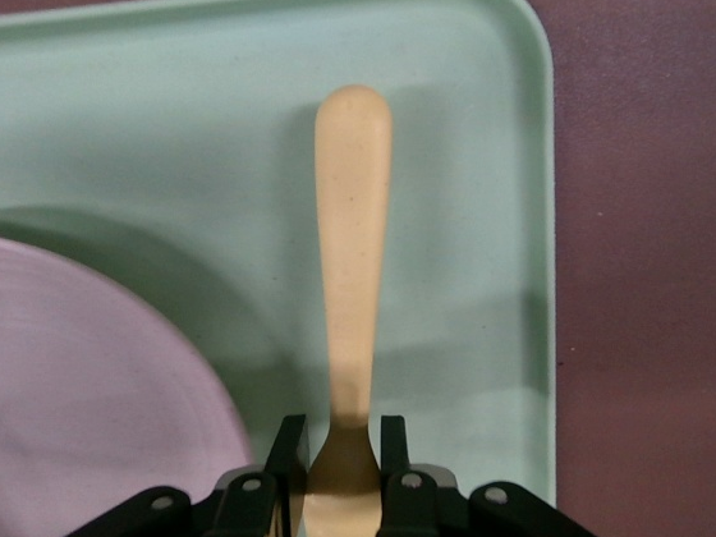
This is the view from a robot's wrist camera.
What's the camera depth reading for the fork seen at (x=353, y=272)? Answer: 5.6 inches
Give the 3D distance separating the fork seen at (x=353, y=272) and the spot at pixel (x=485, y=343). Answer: 3.0 inches
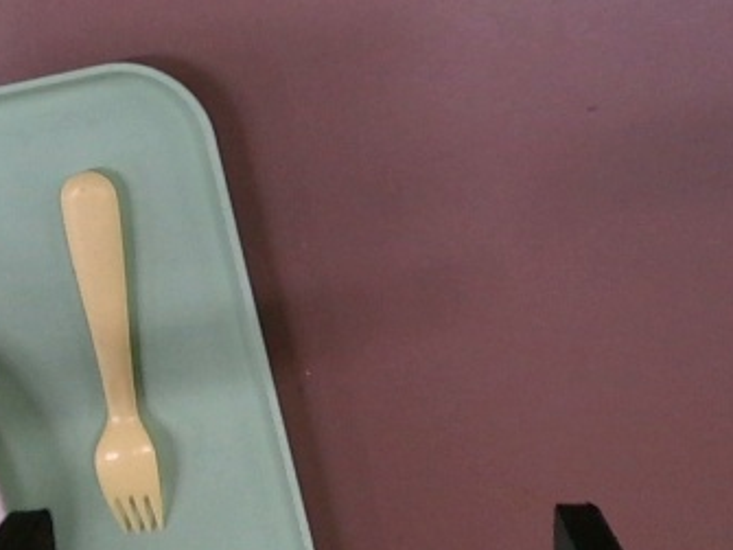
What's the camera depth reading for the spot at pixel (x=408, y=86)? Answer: 12.6 inches
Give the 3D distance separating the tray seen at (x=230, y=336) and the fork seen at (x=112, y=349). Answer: 1.9 inches
